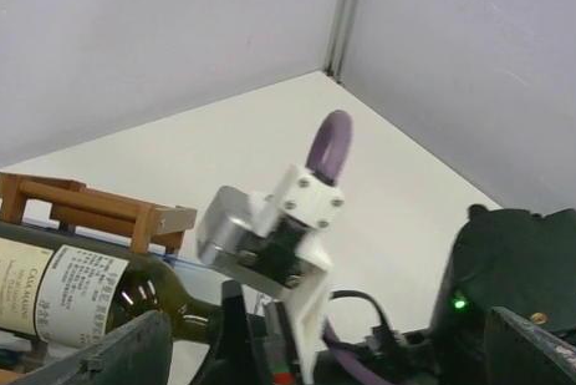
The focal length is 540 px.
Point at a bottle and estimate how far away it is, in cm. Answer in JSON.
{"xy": [55, 287], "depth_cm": 33.7}
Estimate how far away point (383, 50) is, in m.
1.01
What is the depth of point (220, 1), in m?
0.83
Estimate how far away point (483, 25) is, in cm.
84.9
